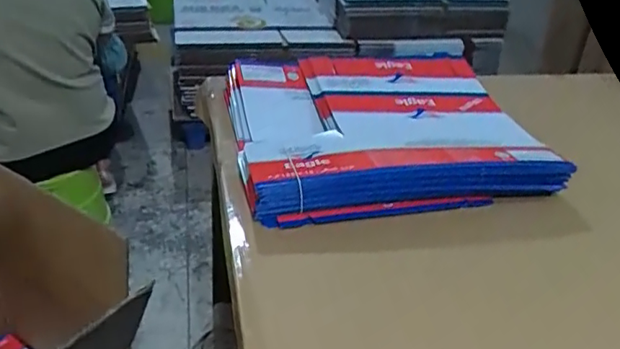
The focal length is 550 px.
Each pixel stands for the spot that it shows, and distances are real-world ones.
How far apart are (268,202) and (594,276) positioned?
345 millimetres

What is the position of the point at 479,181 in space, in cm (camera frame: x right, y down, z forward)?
(17.8, 0.7, 58.5)

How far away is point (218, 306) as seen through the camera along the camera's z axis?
0.996 m

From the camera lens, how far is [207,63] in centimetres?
189.4

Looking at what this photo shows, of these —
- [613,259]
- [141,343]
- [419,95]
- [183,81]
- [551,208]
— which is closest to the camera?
[613,259]

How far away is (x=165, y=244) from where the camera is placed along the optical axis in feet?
5.311

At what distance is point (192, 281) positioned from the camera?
149.0cm

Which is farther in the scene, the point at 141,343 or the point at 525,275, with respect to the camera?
the point at 141,343

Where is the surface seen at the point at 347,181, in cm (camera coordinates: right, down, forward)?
(3.7, 0.7, 55.1)

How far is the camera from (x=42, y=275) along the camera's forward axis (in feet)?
3.057

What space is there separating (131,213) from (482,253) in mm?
1311

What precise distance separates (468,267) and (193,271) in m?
1.047

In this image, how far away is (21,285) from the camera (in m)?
0.946

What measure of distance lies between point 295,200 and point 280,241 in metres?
0.043

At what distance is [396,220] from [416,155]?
80mm

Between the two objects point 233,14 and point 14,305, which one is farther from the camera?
point 233,14

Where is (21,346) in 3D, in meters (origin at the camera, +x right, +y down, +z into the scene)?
(-0.525, 0.312, 1.007)

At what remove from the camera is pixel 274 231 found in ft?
1.806

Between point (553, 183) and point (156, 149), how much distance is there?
152.7cm

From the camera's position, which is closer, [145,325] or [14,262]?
[14,262]

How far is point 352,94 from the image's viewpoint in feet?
2.420

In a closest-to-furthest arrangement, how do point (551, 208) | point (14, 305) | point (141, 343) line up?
point (551, 208) < point (14, 305) < point (141, 343)

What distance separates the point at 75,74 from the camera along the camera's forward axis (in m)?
1.161
